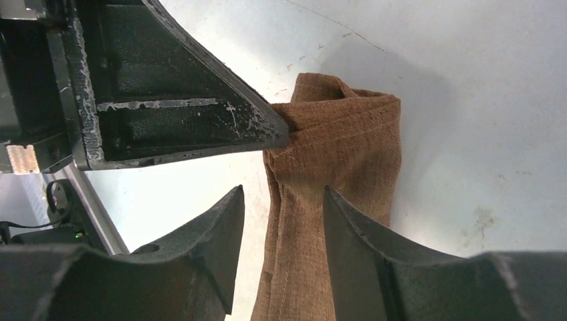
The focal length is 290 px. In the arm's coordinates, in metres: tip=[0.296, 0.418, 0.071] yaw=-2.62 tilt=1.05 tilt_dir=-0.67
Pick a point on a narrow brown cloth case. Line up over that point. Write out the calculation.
Narrow brown cloth case: pixel (341, 154)
Where the gripper would land: (291, 192)
Error right in the picture ~ 0.028 m
Error up in the picture ~ 0.020 m
Picture right, in the arm's axes = (cos(yaw), sin(yaw)) = (cos(-2.62), sin(-2.62)) = (-0.867, -0.498)
Picture up, in the arm's axes = (-sin(yaw), cos(yaw)) = (0.498, -0.867)
Move = error right * picture right + error up * picture up = 0.028 * (-0.867, -0.498) + 0.020 * (0.498, -0.867) = (-0.014, -0.031) m
Goal = tip + move = (0.296, 0.418) + (-0.014, -0.031) = (0.282, 0.387) m
Distance to move = sqrt((-0.014)**2 + (-0.031)**2) = 0.034 m
Lined up before the move (within 0.02 m)? 0.034 >= 0.02, so no
